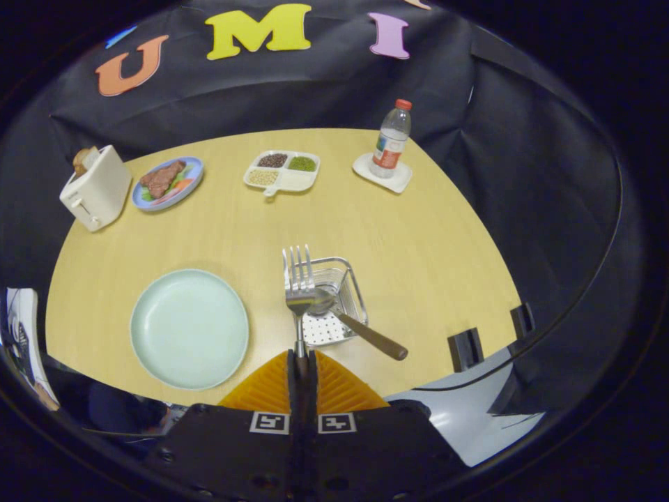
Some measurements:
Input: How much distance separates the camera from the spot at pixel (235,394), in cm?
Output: The spot at pixel (235,394) sits about 7.7 cm away.
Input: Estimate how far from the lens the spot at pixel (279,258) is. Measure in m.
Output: Somewhere near 0.354 m.
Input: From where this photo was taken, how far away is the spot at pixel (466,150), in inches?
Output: About 30.4 in from the camera.
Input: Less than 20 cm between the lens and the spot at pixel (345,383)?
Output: yes
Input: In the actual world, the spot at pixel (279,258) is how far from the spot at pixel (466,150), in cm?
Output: Just about 96.3 cm.
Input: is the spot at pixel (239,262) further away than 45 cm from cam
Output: no
